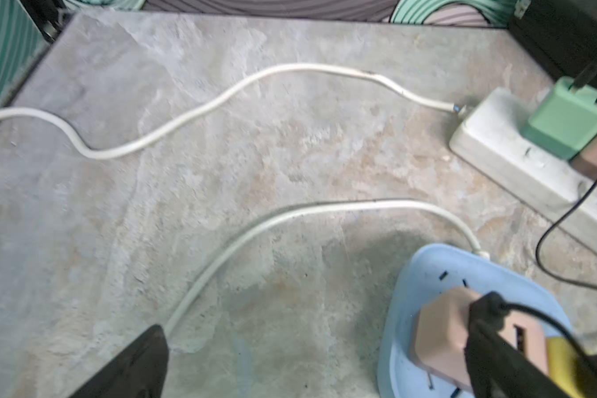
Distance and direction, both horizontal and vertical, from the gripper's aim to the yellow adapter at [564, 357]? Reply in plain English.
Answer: The sideways and vertical offset from the gripper's axis to the yellow adapter at [564, 357] is 10 centimeters to the right and 3 centimeters down.
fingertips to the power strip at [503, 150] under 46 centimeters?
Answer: Yes.
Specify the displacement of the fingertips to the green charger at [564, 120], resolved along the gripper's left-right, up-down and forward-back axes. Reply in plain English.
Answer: I can touch the green charger at [564, 120] with my fingertips by moving 19 centimeters to the right, 1 centimeter up and 15 centimeters forward.
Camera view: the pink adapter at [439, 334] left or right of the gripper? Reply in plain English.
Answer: The side of the gripper that the pink adapter at [439, 334] is on is the right.
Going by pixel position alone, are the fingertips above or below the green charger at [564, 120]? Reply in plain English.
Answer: In the camera image, the fingertips are below the green charger at [564, 120].
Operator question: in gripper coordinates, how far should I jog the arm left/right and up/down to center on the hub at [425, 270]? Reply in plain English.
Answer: The in-plane displacement from the gripper axis to the hub at [425, 270] amounts to 7 centimeters to the right and 5 centimeters down.
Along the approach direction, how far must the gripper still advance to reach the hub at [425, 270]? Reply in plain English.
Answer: Moving straight along its axis, the tool tip reaches the level of the hub at [425, 270] after 7 centimeters.
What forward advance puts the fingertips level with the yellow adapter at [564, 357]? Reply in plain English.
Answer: Only counting the approach direction, the yellow adapter at [564, 357] is forward of the fingertip plane by 1 centimeter.
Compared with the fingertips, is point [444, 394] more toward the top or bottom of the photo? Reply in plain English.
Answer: Point [444, 394] is nearer the bottom of the photo than the fingertips.
